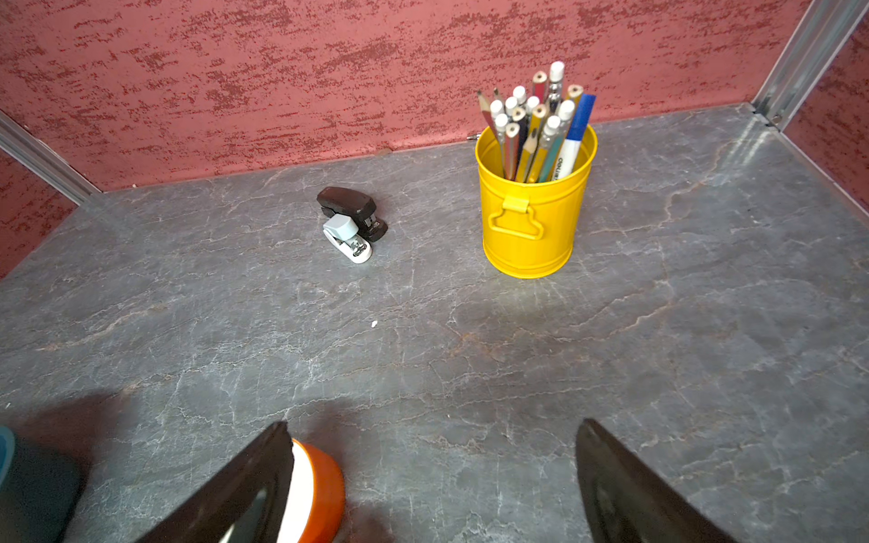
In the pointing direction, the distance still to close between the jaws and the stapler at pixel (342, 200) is 29.6 cm.
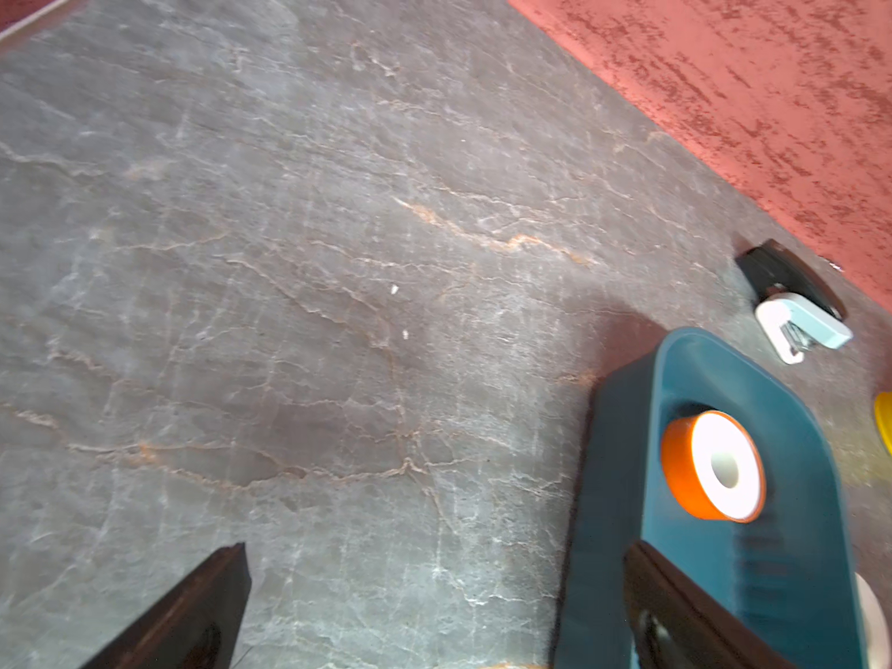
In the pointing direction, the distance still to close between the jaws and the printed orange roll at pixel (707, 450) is 14.9 cm.
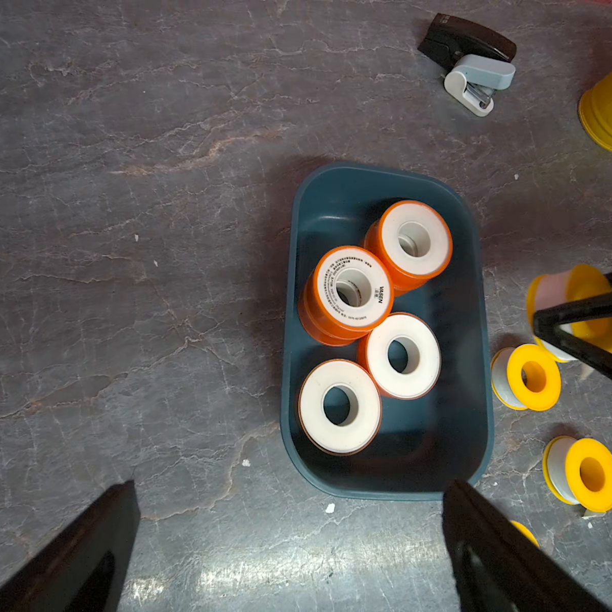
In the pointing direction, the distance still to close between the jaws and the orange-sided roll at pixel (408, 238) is 24.8 cm.
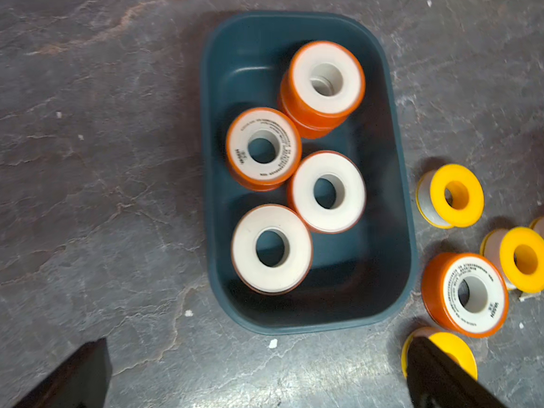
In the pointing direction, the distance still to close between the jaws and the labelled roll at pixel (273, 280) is 13.8 cm.
